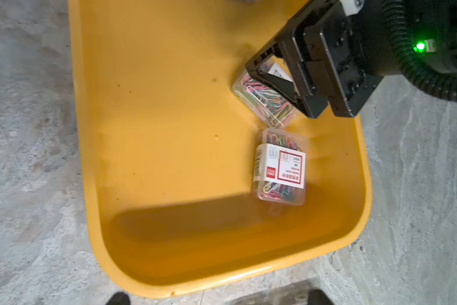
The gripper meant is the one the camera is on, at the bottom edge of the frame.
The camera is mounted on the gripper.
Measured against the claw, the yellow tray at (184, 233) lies left.
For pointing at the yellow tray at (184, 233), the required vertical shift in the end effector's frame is down.
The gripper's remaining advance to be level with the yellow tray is 6 in.
